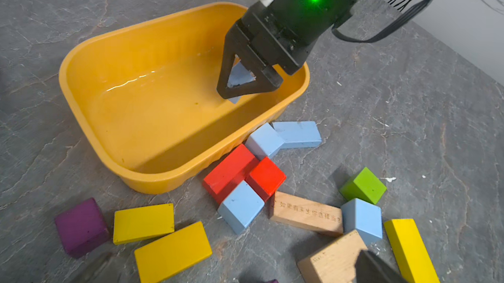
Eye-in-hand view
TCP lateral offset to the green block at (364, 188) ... Right by 0.14 m.
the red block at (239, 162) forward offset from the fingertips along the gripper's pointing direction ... 0.16 m.
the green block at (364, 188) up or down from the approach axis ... Down.
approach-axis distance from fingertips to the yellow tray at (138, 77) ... 0.24 m.
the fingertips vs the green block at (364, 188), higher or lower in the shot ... Lower.
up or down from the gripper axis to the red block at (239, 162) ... Down.
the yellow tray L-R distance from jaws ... Left by 0.12 m.
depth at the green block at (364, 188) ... 0.27 m.
